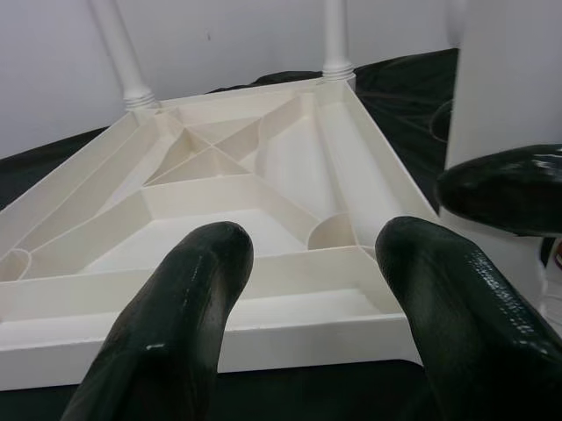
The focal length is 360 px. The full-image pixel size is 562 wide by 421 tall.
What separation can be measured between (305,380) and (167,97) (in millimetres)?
581

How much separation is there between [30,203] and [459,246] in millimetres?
318

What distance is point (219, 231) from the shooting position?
8.9 cm

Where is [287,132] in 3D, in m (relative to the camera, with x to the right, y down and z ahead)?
(0.007, -0.101, 0.474)

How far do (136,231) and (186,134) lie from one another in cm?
22.1

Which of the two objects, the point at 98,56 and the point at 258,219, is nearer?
the point at 258,219

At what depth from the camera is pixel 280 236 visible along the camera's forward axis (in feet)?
0.879

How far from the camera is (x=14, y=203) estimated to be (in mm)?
273

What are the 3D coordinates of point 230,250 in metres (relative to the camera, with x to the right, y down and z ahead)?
(-0.012, 0.010, 0.086)

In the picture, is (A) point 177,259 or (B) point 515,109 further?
(B) point 515,109

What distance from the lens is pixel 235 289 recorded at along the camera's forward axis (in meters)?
0.089

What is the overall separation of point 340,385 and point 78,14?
0.603 m

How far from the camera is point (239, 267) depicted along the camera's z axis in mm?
90

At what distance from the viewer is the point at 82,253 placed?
262mm

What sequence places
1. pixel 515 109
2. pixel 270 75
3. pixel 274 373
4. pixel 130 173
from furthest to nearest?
pixel 270 75, pixel 130 173, pixel 274 373, pixel 515 109

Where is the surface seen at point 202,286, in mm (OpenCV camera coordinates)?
(-15, 14, 67)

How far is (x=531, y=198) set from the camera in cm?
11.0

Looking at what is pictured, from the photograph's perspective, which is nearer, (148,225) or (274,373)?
(274,373)

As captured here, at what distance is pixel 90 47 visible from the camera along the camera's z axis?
1.773ft

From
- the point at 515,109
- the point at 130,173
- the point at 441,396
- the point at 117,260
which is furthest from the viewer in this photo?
the point at 130,173

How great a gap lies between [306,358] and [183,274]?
0.129 meters

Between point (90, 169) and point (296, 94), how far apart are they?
0.939ft

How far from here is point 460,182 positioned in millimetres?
124
